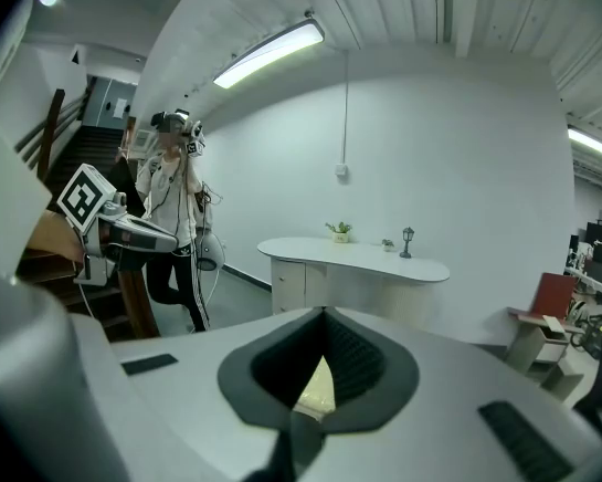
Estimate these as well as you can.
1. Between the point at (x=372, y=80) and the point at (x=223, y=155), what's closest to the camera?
The point at (x=372, y=80).
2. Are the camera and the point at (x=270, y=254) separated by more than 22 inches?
Yes.
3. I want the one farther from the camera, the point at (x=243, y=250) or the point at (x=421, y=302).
The point at (x=243, y=250).
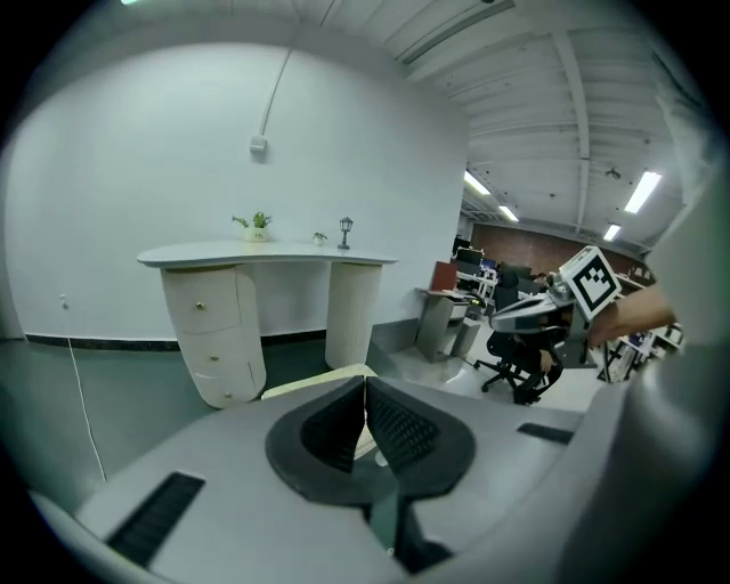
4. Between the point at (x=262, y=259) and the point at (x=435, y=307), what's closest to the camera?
The point at (x=262, y=259).
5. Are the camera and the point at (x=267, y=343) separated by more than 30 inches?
Yes.
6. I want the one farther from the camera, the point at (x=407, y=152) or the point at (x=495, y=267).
The point at (x=495, y=267).
